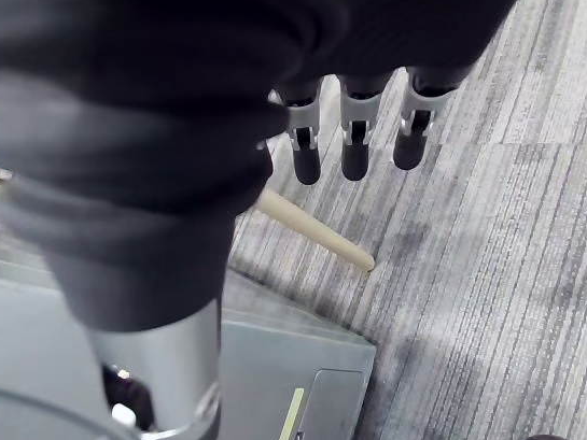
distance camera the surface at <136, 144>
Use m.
0.048 m
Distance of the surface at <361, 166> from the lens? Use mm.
185 mm
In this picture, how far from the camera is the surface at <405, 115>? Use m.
0.149 m
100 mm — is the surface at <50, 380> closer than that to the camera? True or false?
false
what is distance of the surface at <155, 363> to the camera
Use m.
0.069 m
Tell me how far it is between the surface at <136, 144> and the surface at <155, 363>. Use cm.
4.5 cm
